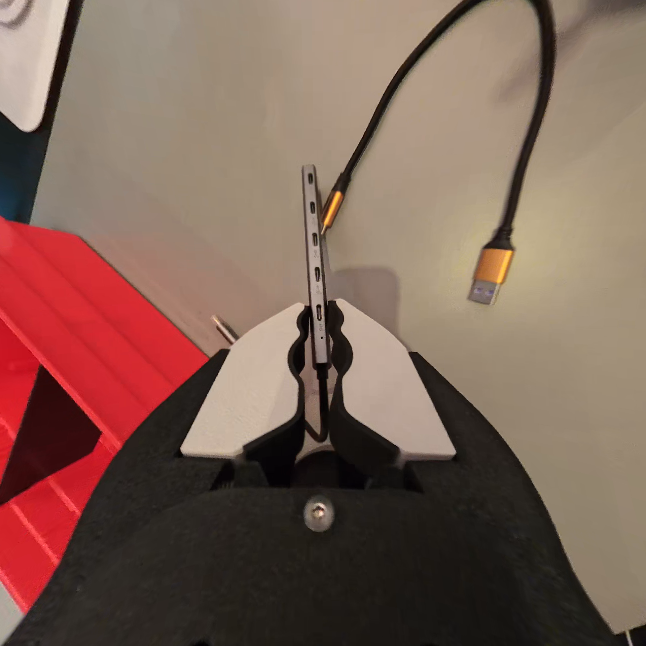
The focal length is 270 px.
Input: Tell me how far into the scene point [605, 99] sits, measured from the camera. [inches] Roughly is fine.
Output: About 5in
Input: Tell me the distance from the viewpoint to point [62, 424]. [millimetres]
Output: About 228mm
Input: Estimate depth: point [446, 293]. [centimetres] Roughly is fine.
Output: About 16cm
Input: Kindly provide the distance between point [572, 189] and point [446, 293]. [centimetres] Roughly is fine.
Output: About 8cm
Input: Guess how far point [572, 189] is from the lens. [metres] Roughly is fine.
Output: About 0.14m
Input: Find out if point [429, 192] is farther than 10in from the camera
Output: No
